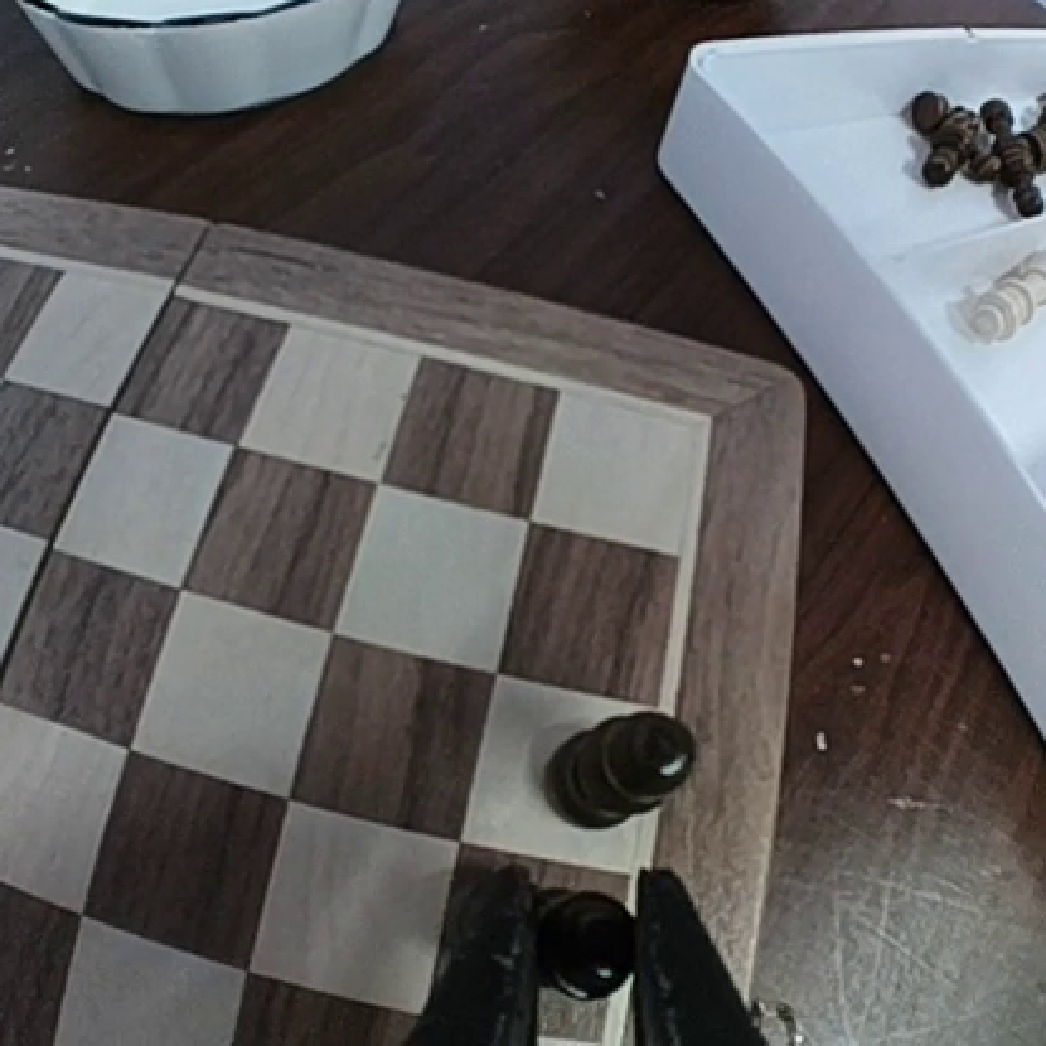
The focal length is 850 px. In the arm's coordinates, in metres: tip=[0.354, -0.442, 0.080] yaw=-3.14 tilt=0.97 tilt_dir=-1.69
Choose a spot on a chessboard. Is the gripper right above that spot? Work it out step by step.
Chessboard: at (200, 565)
Going straight down, the gripper lands at: (589, 906)
Offset right in the picture ≈ -0.066 m
Offset up in the picture ≈ 0.055 m
Picture right, in the arm's axes = (cos(yaw), sin(yaw)) = (cos(-3.14), sin(-3.14)) = (-1.000, -0.002)
Picture up, in the arm's axes = (-sin(yaw), cos(yaw)) = (0.002, -1.000)
Move = offset right * picture right + offset up * picture up = -0.066 * (-1.000, -0.002) + 0.055 * (0.002, -1.000) = (0.066, -0.055) m
Target = tip + move = (0.354, -0.442) + (0.066, -0.055) = (0.420, -0.497) m
Length of the move = sqrt(0.066^2 + (-0.055)^2) = 0.086 m
Lined up (within 0.02 m)? 0.086 >= 0.02, so no
